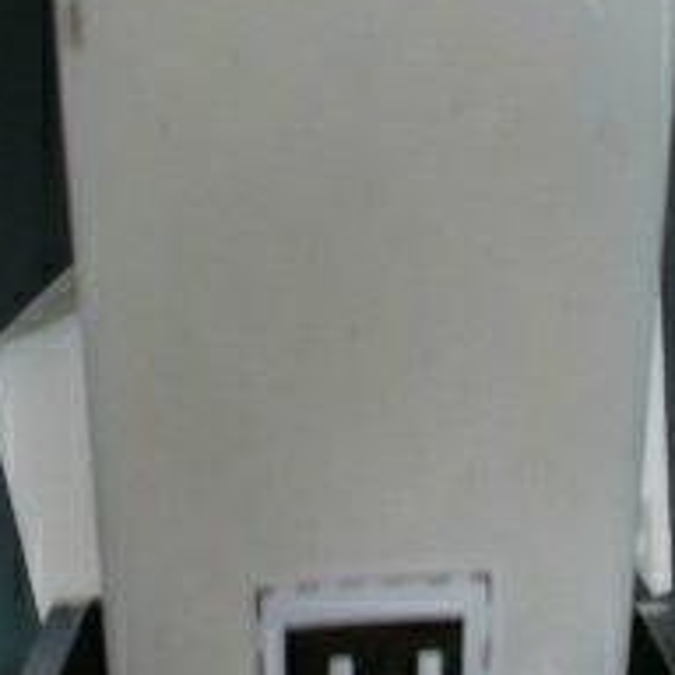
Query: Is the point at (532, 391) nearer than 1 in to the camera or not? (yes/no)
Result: no
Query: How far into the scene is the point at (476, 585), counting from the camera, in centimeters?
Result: 6.6 cm
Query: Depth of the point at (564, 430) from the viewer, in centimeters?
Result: 6.4 cm
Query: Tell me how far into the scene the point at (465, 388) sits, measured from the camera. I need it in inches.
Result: 2.5 in
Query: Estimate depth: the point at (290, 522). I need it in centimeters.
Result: 6.4 cm
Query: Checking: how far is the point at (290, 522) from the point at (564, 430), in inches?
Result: 1.3 in
